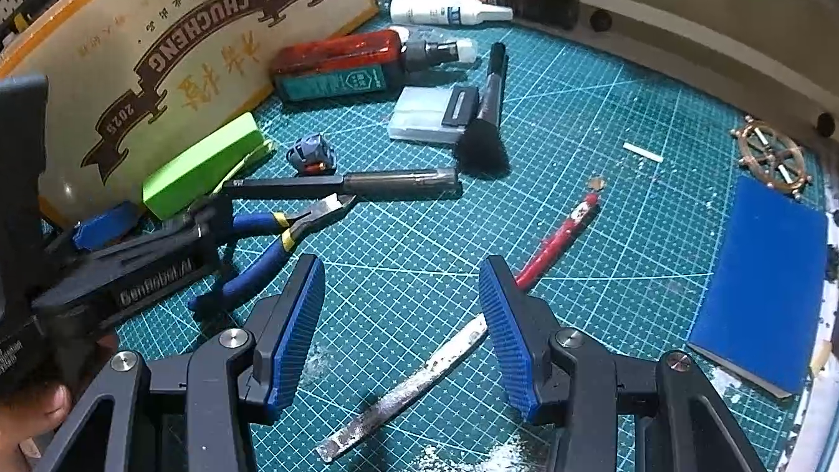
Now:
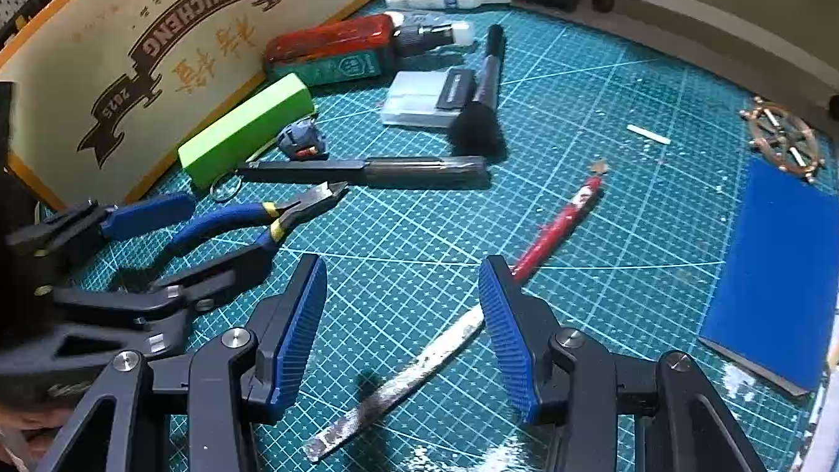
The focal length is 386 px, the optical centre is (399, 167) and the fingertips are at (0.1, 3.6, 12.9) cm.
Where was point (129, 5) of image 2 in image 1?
[135, 17]
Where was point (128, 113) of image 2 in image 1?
[133, 129]
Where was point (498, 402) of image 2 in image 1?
[502, 403]
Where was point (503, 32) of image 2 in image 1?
[506, 50]
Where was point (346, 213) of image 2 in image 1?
[355, 224]
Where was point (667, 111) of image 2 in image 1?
[661, 129]
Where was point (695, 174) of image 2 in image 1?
[687, 190]
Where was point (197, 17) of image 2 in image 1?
[203, 32]
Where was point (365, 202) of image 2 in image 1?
[374, 214]
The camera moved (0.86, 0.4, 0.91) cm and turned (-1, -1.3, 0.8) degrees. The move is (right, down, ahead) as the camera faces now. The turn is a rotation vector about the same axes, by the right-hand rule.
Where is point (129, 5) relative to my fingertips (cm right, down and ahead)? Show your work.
Same point in image 1: (135, 17)
Lens distortion: too large to triangulate
Estimated depth ≈ 18.2 cm
Right of the camera ≈ -16.9 cm
Down from the camera ≈ -10.2 cm
Offset = (right, down, depth) - fingertips = (-16.9, -10.2, 18.2) - (0.1, 3.6, 12.9) = (-17.0, -13.8, 5.3) cm
Is that point where the fingertips would close? no
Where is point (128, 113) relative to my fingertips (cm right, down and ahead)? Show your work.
Same point in image 1: (133, 129)
Lens distortion: too large to triangulate
Estimated depth ≈ 21.2 cm
Right of the camera ≈ -18.3 cm
Down from the camera ≈ -3.7 cm
Offset = (right, down, depth) - fingertips = (-18.3, -3.7, 21.2) - (0.1, 3.6, 12.9) = (-18.4, -7.3, 8.3) cm
Is that point where the fingertips would close? no
